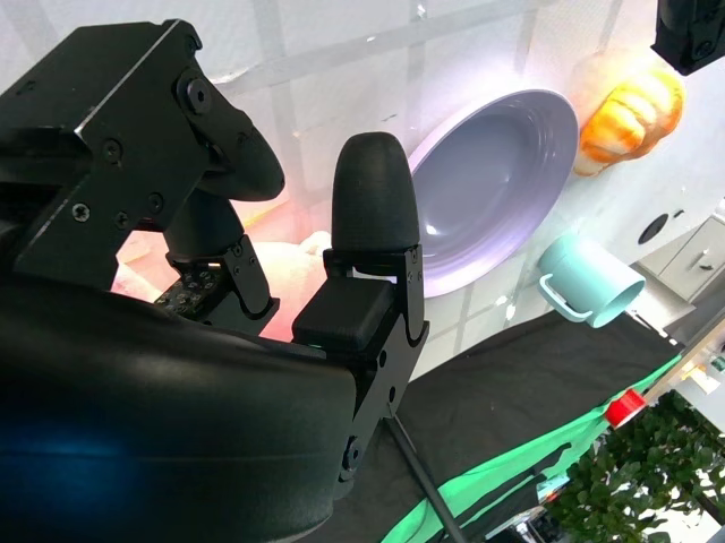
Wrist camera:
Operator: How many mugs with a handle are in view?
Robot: Just one
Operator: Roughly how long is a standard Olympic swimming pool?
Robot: 50 metres
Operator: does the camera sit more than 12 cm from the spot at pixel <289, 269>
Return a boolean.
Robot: True
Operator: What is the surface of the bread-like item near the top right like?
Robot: It has rounded ridges, with a golden-orange colour.
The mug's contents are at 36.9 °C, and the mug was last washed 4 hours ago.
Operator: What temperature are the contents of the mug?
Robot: The contents of the mug are at 36.9 °C.
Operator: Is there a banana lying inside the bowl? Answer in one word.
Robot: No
